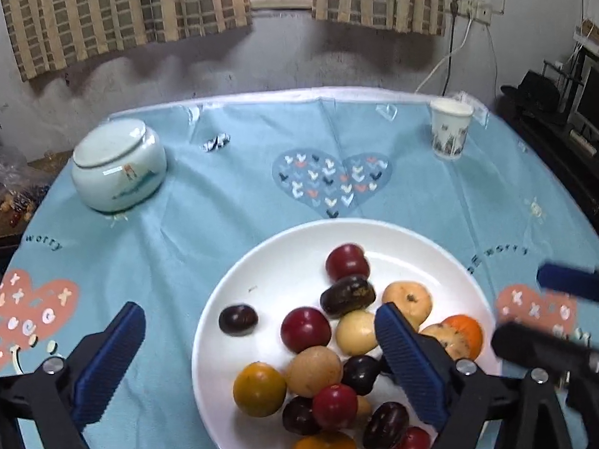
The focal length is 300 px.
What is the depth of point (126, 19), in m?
0.677
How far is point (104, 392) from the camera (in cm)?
7.2
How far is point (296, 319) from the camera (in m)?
0.211
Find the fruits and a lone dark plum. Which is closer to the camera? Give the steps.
Fruits: pixel (327, 364), depth ≈ 17.7 cm
Lone dark plum: pixel (238, 319), depth ≈ 22.7 cm
Compare the depths: 17.7 < 22.7
Closer to the camera: fruits
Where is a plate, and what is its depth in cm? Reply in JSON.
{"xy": [259, 262], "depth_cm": 26.6}
